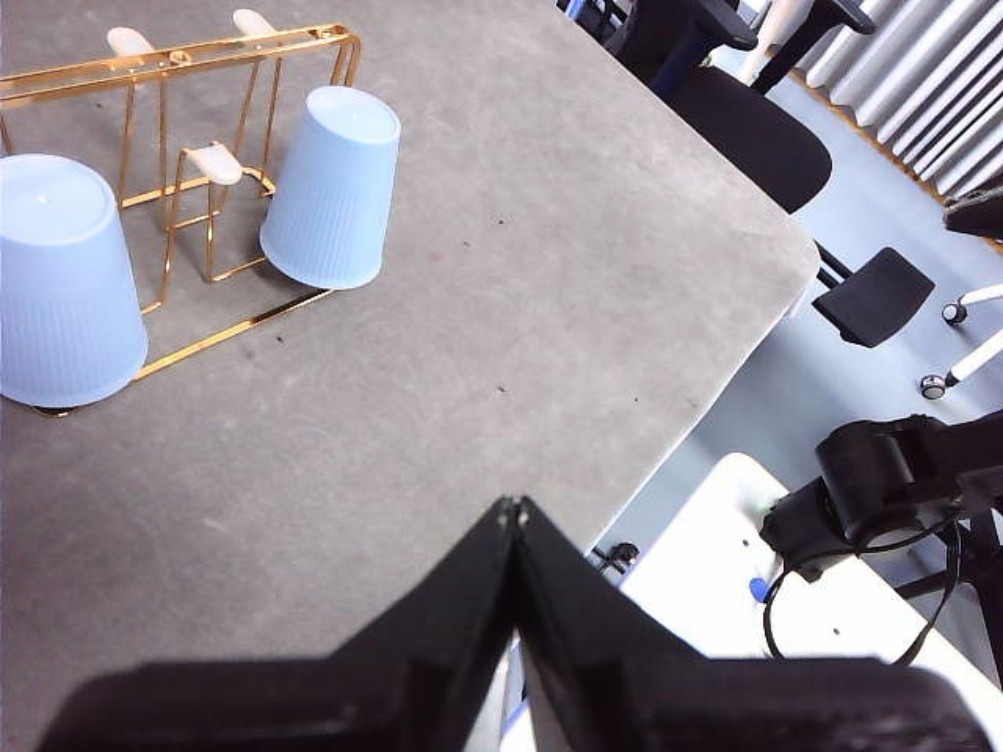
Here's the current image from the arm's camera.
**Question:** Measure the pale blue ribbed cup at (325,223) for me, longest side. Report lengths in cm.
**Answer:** 12.6

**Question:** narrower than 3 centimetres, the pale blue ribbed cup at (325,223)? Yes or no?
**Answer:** no

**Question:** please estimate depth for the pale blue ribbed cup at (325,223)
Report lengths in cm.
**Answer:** 44.5

